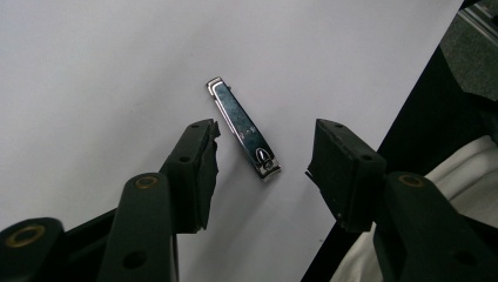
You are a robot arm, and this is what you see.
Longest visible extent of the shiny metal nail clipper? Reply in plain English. About 5.8cm.
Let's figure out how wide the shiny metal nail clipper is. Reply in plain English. roughly 1.1cm
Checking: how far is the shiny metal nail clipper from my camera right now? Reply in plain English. Depth: 12.8cm.
